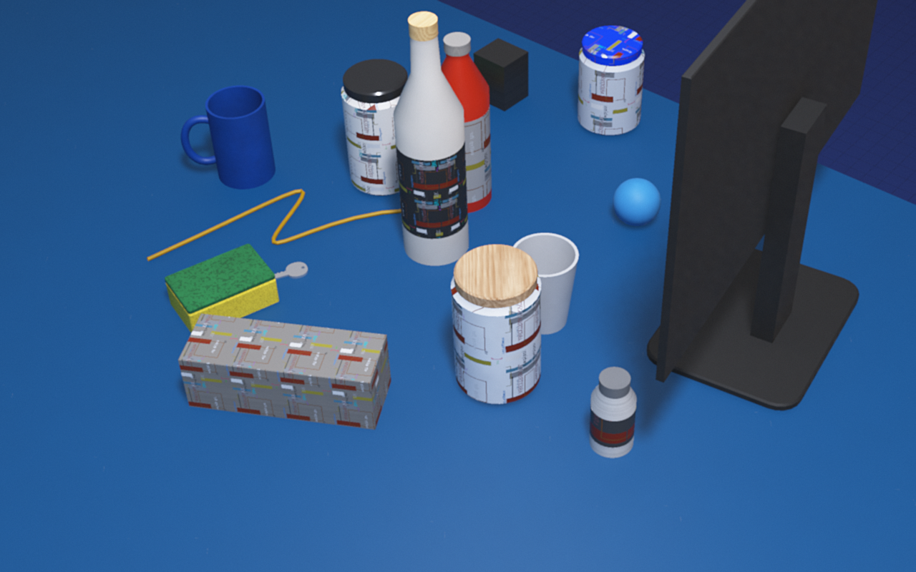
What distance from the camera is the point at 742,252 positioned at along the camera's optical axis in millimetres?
1317

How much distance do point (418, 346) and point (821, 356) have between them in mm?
423

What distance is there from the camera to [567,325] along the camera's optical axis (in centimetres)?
149.5

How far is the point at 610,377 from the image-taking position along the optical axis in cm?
131.0

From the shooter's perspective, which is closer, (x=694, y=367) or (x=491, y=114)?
(x=694, y=367)

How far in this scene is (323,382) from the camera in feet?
4.45

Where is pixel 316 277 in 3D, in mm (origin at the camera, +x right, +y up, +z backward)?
(-161, 9, -1569)

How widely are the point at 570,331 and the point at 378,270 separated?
0.784ft

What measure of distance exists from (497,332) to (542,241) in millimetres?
172

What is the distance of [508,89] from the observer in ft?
5.86

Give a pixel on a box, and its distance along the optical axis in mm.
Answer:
[286, 370], 1361 mm

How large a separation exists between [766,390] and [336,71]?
0.79m

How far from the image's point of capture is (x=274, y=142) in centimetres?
176.9

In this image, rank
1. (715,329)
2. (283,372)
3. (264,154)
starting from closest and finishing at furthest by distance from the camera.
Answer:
(283,372) → (715,329) → (264,154)

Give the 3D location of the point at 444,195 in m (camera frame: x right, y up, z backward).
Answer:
(-0.015, 0.100, -1.512)

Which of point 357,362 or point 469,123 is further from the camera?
point 469,123

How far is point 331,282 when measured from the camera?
61.51 inches

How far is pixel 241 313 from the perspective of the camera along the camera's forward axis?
1517 millimetres

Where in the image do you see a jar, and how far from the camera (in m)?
(610, 80), 1.691 m
